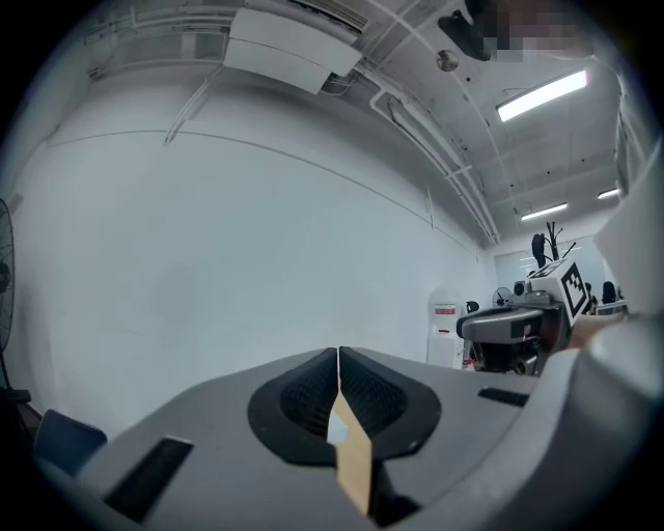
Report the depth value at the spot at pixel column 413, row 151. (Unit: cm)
It's about 207.2 cm away.

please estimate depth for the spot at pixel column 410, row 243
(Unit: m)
Depth: 1.452 m.

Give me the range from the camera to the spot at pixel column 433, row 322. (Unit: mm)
About 1399 mm.

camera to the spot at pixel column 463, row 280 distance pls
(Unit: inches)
That's 84.3 in.

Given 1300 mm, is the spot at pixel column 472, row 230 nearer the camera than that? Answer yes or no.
No.

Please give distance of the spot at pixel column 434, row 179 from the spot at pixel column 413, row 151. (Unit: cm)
I'd say 61.2 cm.

